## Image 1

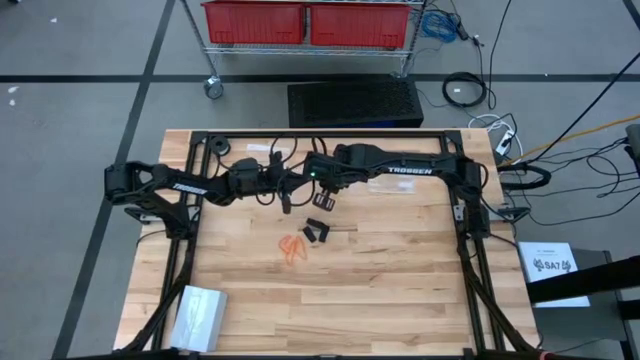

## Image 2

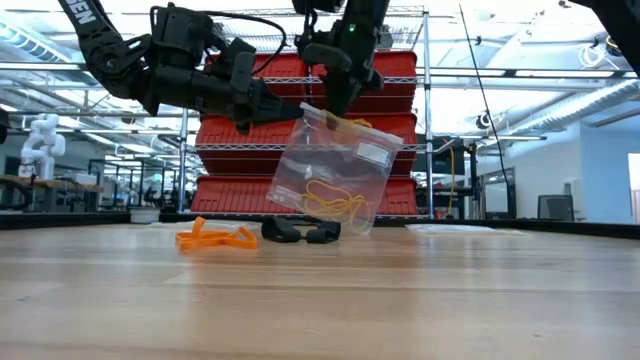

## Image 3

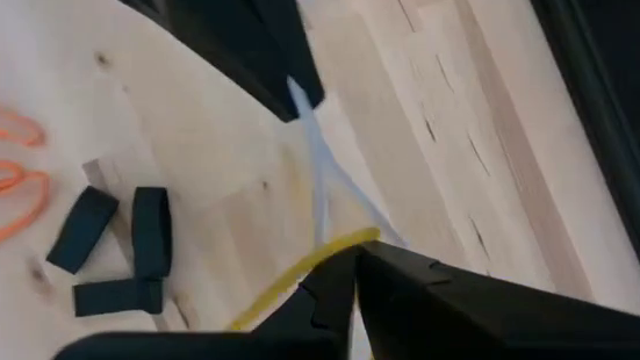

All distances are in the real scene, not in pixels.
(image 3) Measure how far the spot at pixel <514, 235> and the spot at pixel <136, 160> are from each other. It's about 28cm.
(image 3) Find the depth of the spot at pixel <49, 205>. It's 23cm away.
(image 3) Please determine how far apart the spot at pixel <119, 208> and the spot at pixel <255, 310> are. It comes to 11cm.
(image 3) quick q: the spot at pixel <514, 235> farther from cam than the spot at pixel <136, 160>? yes
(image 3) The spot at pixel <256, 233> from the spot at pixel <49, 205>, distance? Roughly 13cm.
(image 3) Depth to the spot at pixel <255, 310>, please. About 25cm from the camera.
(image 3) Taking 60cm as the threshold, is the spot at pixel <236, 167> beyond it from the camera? no
